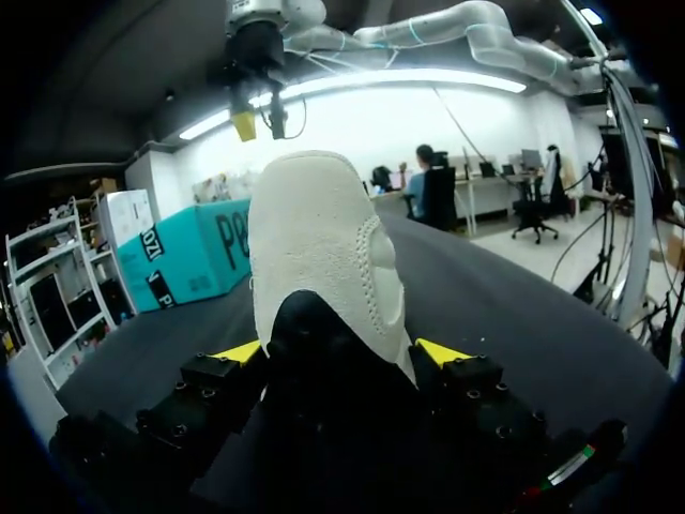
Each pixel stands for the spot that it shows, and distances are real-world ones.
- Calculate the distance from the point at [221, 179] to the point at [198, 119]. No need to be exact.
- 107 cm
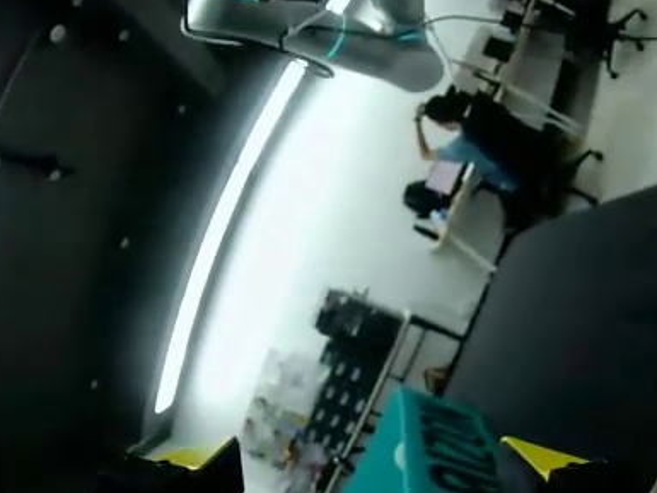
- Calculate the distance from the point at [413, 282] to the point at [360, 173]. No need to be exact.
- 110 cm
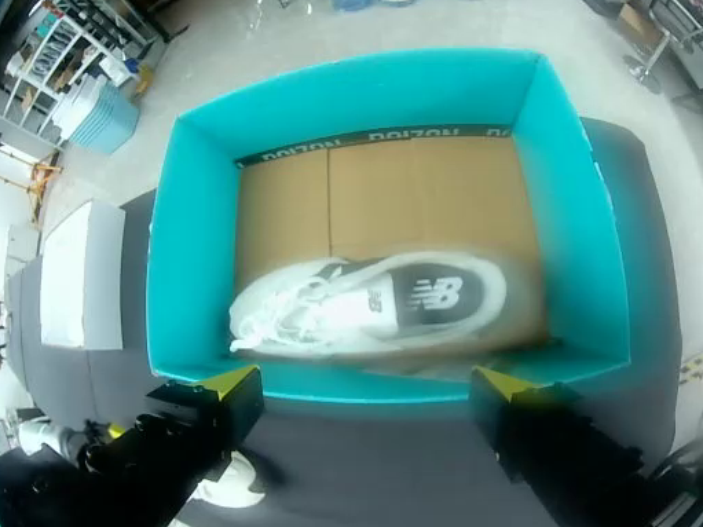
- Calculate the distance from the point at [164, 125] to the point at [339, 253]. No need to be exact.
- 220 cm
